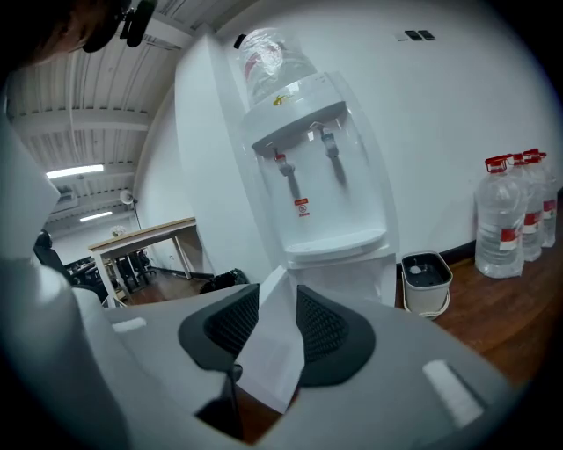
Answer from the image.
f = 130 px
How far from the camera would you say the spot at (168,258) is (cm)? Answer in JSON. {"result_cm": 200.9}
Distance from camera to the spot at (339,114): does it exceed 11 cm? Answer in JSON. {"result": true}
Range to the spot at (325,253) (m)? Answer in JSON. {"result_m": 0.271}
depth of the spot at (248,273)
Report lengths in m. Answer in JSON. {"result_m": 0.680}
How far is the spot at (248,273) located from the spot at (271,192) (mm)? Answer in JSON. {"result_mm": 527}
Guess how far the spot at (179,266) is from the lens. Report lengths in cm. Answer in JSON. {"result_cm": 179.7}
